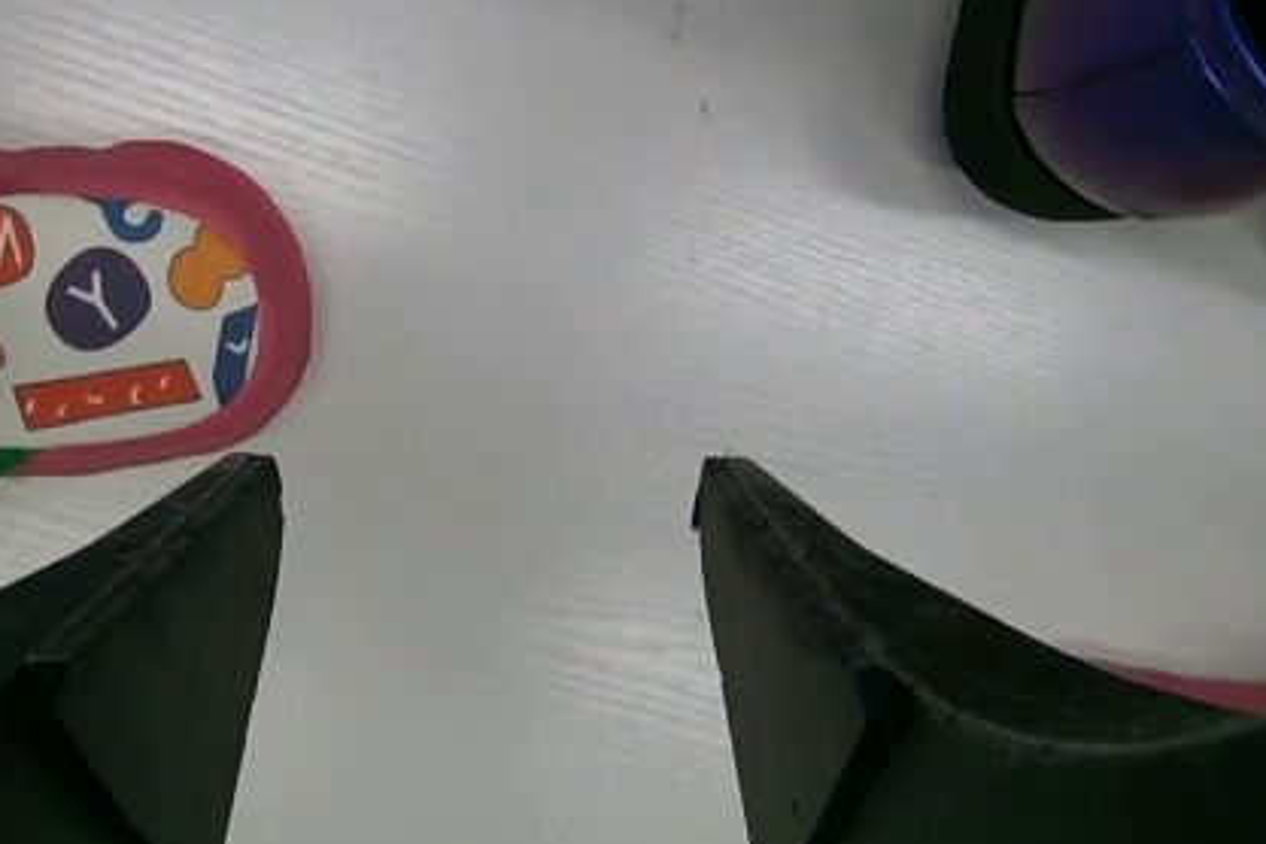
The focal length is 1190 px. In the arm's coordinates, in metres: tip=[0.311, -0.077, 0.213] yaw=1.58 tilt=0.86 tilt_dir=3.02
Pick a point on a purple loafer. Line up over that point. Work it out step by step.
Purple loafer: pixel (1194, 1)
Spot straight below the gripper: (411, 376)
Gap right in the picture ≈ 0.157 m
Gap up in the picture ≈ 0.085 m
Picture right, in the arm's axes = (cos(yaw), sin(yaw)) = (cos(1.58), sin(1.58)) = (-0.009, 1.000)
Picture up, in the arm's axes = (-sin(yaw), cos(yaw)) = (-1.000, -0.009)
Move = gap right × picture right + gap up × picture up = 0.157 × (-0.009, 1.000) + 0.085 × (-1.000, -0.009) = (-0.086, 0.156) m
New position = tip + move = (0.311, -0.077) + (-0.086, 0.156) = (0.225, 0.079) m
Length of the move = √((-0.086)² + 0.156²) = 0.178 m
Lined up before the move (within 0.02 m)? 0.178 ≥ 0.02, so no
